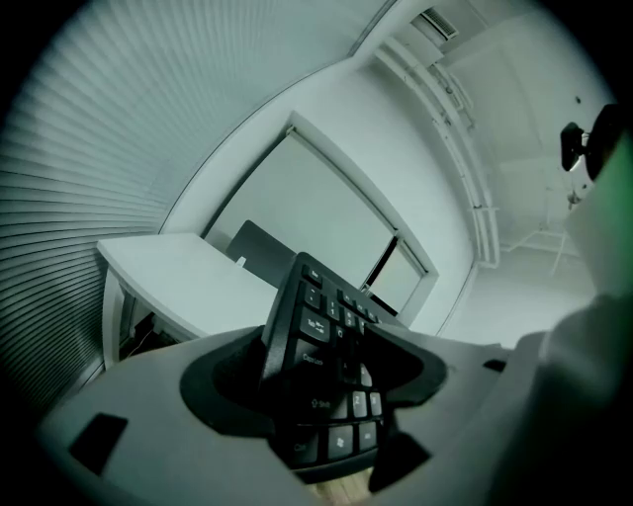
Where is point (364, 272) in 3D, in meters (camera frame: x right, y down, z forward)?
(0.442, 0.170, 1.303)

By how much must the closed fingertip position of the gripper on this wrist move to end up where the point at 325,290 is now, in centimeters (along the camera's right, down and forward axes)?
(0.1, -2.1, 1.8)

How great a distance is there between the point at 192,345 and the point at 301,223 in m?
1.04

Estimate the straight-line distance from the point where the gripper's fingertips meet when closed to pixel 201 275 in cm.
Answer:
56.6

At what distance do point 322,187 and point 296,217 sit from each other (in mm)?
309

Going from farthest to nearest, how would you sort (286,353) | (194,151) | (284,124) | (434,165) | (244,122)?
(434,165) > (284,124) > (244,122) > (194,151) > (286,353)

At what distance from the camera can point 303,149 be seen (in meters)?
0.96

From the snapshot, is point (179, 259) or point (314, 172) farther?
point (314, 172)

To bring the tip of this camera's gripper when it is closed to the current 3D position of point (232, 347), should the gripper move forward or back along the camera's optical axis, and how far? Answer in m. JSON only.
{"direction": "back", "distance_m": 0.043}

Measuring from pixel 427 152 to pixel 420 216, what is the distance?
0.73 meters

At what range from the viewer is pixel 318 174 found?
1034 millimetres

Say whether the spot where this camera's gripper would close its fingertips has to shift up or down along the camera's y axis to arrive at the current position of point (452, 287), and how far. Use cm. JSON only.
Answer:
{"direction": "down", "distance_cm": 45.1}

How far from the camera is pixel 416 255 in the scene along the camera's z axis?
4.930 ft

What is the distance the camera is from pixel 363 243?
124.7cm

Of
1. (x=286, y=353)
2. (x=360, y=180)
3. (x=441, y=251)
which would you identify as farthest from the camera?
(x=441, y=251)

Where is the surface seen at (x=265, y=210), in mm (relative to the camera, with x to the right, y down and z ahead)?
(-339, -290, 971)

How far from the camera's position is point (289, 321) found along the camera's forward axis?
9.8 centimetres

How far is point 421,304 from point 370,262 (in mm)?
988

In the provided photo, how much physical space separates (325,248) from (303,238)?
0.20 metres

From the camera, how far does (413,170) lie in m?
1.15

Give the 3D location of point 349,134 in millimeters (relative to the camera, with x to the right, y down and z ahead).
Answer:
(251, -871, 914)

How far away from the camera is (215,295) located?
1.457 feet

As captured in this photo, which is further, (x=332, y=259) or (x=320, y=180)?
(x=332, y=259)

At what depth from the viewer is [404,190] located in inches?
44.85

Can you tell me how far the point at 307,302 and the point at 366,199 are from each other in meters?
1.26

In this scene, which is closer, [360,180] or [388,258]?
[360,180]

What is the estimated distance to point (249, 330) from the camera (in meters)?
0.09
